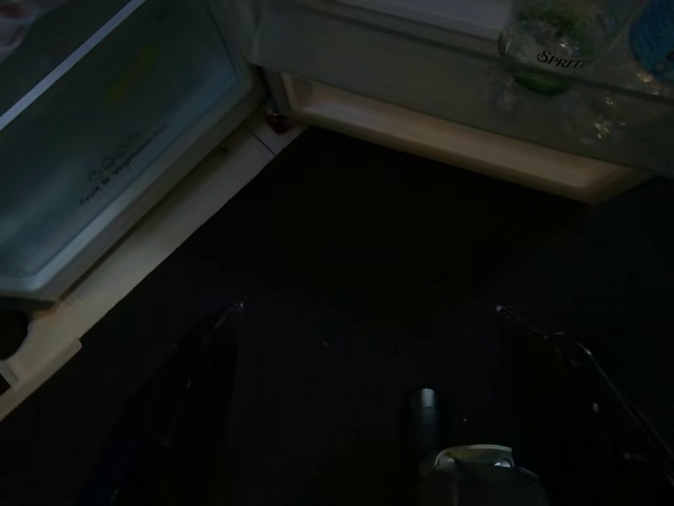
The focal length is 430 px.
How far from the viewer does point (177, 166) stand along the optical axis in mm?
609

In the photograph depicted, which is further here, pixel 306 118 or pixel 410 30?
pixel 306 118

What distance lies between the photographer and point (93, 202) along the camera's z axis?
0.56m

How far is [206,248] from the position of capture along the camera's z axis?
64.4 centimetres

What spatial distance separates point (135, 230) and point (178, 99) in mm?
209

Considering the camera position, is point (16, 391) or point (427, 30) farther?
point (16, 391)

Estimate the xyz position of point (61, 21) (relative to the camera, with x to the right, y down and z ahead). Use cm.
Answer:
(-25.8, -21.3, 39.4)

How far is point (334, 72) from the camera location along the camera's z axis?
0.35 m

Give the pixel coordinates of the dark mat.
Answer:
[358, 275]

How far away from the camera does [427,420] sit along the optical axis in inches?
22.74

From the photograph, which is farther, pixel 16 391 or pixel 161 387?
pixel 16 391

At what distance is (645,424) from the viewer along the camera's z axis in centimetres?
6.7

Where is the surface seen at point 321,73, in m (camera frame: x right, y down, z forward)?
(-0.016, -0.150, 0.360)

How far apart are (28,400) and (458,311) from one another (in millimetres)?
629

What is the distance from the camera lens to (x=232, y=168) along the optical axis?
26.17 inches

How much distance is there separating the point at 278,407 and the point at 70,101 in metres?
0.45

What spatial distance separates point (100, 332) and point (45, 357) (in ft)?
0.28

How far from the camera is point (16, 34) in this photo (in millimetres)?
384
